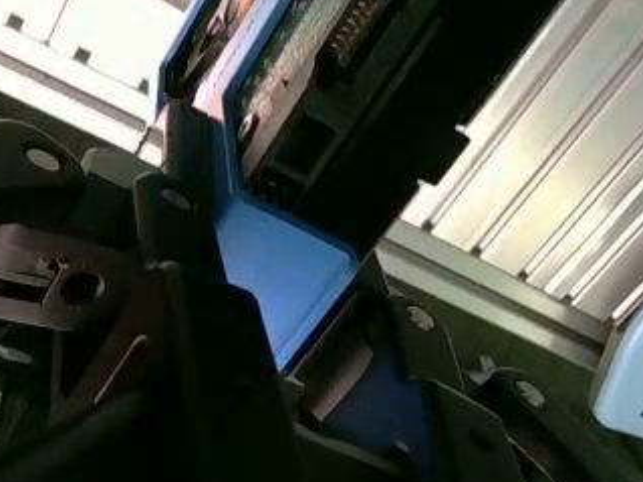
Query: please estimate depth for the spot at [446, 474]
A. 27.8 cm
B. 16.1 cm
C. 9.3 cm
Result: C.
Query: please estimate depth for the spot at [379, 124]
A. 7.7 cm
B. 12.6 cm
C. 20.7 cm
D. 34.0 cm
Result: B.
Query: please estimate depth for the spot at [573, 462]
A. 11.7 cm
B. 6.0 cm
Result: A.
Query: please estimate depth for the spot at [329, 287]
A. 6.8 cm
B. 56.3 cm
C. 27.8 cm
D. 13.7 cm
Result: D.
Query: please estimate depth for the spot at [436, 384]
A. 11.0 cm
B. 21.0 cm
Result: A.
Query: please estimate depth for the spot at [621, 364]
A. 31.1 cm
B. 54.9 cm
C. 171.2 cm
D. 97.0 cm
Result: B.
